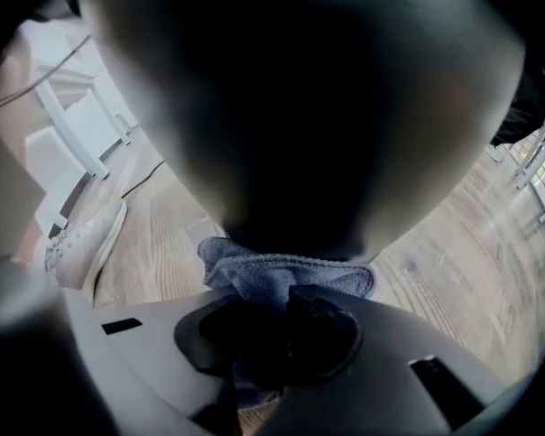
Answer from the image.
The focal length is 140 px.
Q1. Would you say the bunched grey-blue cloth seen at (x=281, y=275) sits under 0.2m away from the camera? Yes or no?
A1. Yes

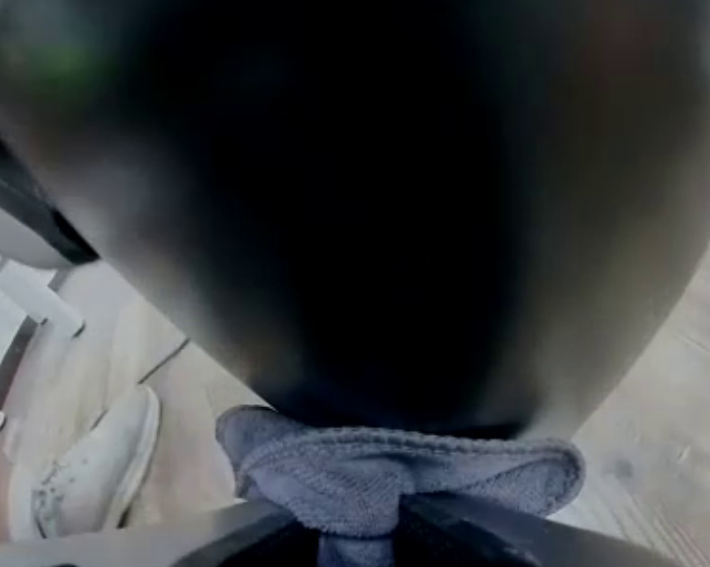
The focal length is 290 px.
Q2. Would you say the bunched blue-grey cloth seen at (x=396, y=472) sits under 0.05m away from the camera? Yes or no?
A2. No

